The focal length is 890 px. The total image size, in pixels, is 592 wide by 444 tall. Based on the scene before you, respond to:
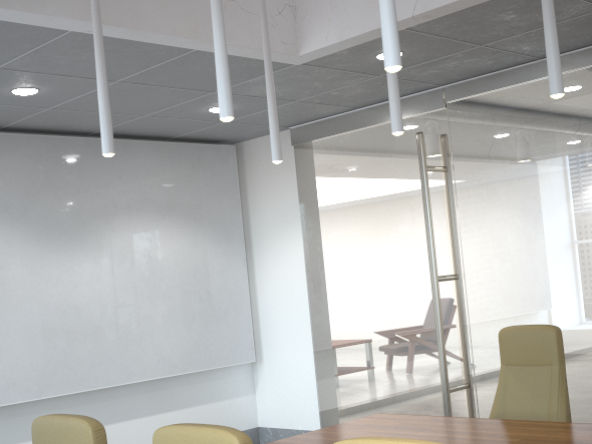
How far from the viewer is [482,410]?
810 centimetres

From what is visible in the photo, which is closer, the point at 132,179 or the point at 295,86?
the point at 295,86

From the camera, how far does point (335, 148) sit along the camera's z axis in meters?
9.27

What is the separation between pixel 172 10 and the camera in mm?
5802

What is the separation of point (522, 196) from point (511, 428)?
321 centimetres

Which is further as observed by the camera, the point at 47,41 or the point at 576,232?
the point at 576,232

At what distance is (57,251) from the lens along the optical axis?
8.36 m

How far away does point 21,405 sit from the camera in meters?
8.12

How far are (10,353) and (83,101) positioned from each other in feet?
7.77

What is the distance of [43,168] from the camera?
8.35 metres

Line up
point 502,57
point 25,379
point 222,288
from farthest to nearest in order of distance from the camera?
1. point 222,288
2. point 25,379
3. point 502,57

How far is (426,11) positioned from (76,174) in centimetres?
416

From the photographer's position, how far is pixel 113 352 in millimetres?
8668

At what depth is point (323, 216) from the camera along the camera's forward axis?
370 inches

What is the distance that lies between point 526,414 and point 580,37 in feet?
9.99

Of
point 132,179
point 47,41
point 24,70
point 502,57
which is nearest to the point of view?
point 47,41

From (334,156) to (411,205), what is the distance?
3.64ft

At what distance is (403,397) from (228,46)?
417cm

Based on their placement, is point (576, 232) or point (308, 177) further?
point (308, 177)

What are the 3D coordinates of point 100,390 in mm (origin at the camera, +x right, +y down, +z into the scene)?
(-1945, 1679, 8747)

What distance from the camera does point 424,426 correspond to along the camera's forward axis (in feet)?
17.4

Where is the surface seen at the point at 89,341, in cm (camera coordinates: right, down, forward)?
(-199, 115, 849)

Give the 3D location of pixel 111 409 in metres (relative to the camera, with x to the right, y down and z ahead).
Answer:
(-1.85, 1.88, 8.82)
